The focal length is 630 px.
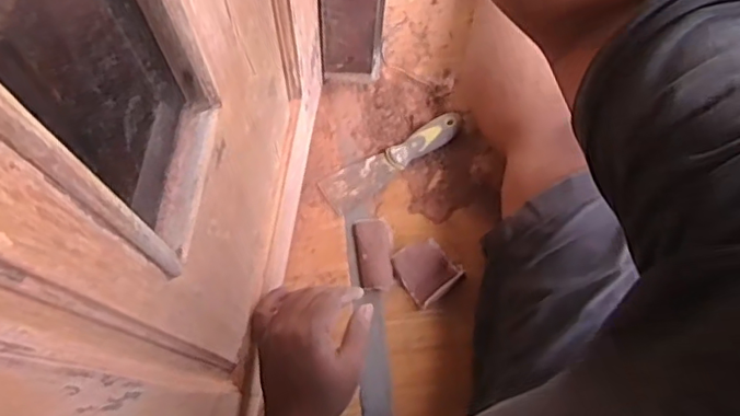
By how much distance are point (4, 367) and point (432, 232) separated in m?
0.60

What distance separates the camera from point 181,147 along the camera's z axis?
0.33 meters

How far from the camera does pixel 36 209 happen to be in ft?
0.58

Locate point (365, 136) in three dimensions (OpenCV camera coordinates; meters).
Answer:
(-0.006, -0.088, 0.769)

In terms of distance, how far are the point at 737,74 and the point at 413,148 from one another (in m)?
0.51

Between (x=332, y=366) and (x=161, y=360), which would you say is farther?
(x=332, y=366)

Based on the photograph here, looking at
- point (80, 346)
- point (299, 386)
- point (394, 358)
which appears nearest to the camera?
point (80, 346)

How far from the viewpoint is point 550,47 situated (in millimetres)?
334

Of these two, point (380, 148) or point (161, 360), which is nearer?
point (161, 360)

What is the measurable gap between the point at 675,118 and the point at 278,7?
1.060ft

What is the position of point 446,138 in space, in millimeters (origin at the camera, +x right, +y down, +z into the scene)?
(92, -85, 761)

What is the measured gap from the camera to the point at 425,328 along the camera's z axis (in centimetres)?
69.8

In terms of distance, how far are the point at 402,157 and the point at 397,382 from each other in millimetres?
261

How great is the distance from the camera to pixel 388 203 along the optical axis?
0.74m

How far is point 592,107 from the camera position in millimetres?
296

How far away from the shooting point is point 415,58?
82.8 cm

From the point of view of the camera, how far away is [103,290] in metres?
0.23

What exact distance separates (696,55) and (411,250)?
47.9 centimetres

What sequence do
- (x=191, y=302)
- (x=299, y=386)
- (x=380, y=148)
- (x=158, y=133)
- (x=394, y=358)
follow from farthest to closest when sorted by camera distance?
(x=380, y=148) → (x=394, y=358) → (x=299, y=386) → (x=191, y=302) → (x=158, y=133)

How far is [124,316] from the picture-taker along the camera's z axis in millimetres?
262

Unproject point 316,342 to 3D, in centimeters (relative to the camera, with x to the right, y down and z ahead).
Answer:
(-4.4, 11.2, 52.0)

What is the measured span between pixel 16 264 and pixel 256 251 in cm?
36.8

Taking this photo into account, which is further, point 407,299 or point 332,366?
point 407,299
